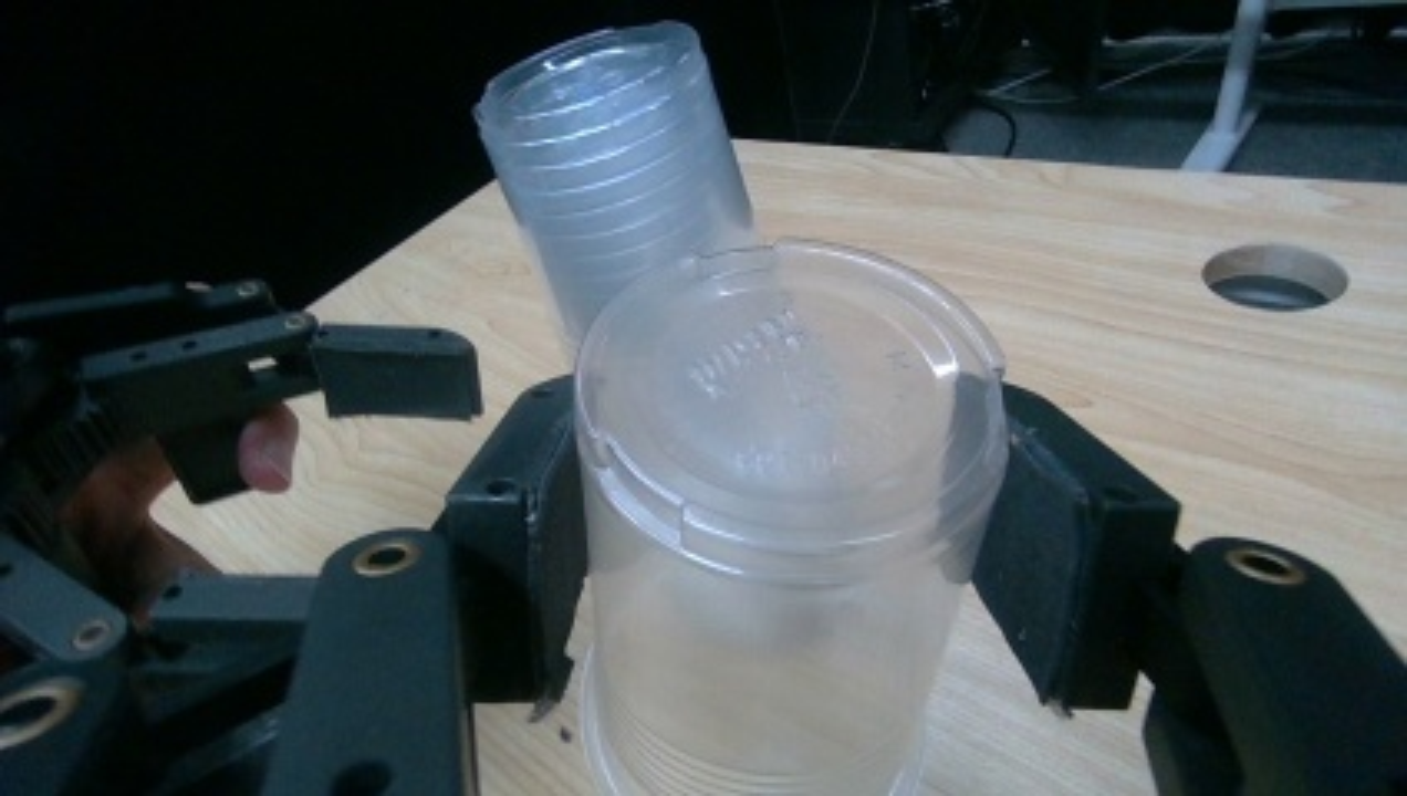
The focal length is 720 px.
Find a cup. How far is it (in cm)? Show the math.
Position in the image: (794, 422)
Edge pixels: (589, 519), (983, 519)
Size in pixels = 983 - 589 = 394 px
True size ≈ 4.4 cm
Distance from the camera = focal length · true size / size in pixels = 720 · 4.4 / 394 = 8.0 cm
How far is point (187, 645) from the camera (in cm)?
12.0
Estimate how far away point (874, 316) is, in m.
0.090
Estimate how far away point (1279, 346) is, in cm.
28.2
